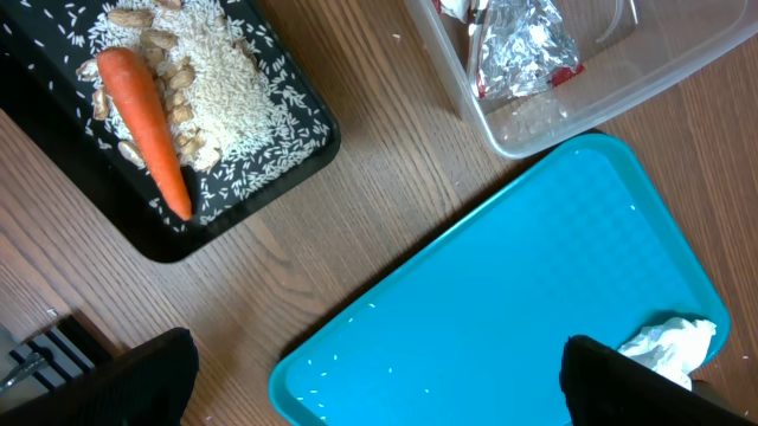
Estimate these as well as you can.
Query: In the photo, does the white napkin at (667, 348) appear to the left of the hand?
Result: no
Query: What's the z-distance of the white napkin at (667, 348) from the camera in centimeters?
Result: 37.9 cm
